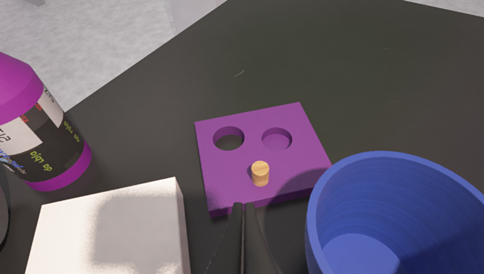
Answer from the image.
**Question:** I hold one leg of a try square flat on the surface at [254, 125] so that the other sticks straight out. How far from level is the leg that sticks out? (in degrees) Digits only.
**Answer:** 90

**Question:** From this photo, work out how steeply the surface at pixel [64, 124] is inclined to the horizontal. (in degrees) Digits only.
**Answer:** 90

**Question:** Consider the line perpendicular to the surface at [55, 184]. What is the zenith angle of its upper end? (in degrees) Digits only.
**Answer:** 90

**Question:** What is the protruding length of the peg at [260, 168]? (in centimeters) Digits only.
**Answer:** 1.6

